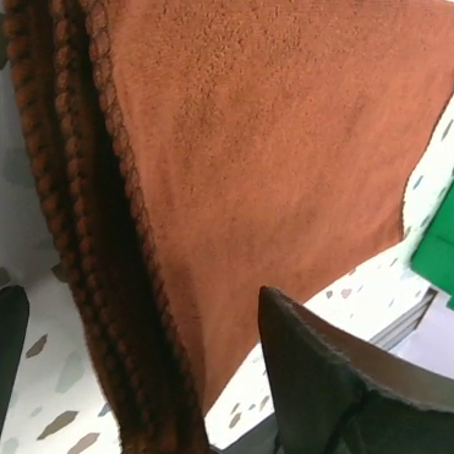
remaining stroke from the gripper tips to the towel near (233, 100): 50 mm.
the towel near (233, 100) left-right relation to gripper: Right.
